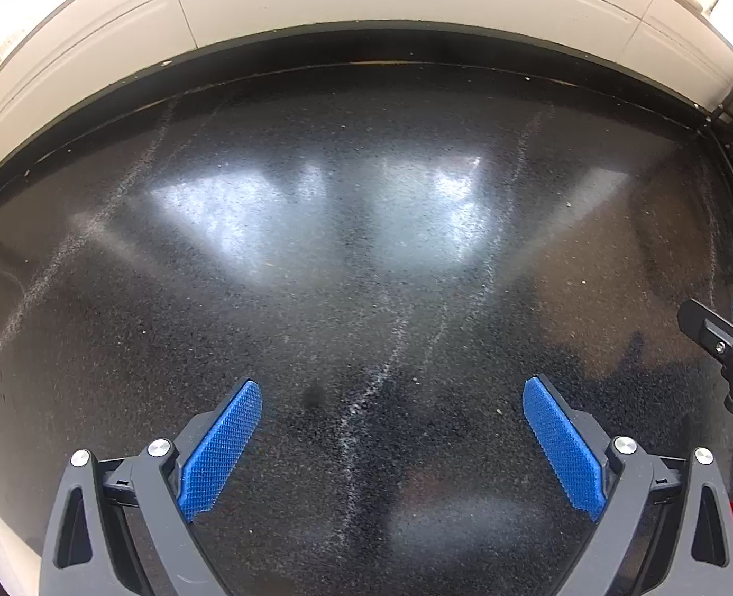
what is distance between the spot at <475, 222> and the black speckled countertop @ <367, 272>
7.4cm

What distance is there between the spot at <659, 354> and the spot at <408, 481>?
19.9cm

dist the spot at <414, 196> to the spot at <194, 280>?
14.8cm

